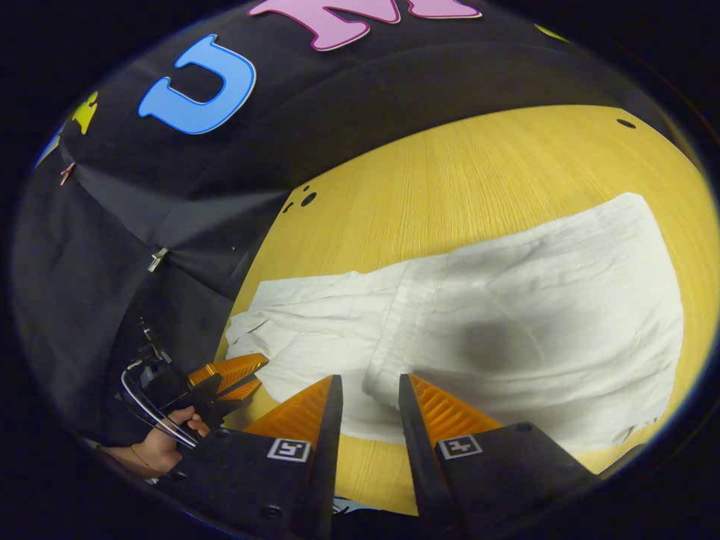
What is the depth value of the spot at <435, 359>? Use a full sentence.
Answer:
Along the camera's viewing axis, the spot at <435, 359> is 19.2 centimetres out.
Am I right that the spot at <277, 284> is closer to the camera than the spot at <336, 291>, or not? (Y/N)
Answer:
N
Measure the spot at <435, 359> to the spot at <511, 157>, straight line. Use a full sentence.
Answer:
As the crow flies, the spot at <435, 359> to the spot at <511, 157> is 36.2 centimetres.
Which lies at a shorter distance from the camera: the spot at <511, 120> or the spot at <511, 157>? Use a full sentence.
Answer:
Between the spot at <511, 120> and the spot at <511, 157>, the one more in the foreground is the spot at <511, 157>.
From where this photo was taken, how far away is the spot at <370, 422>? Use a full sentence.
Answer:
As far as I can tell, the spot at <370, 422> is 19.5 centimetres from the camera.
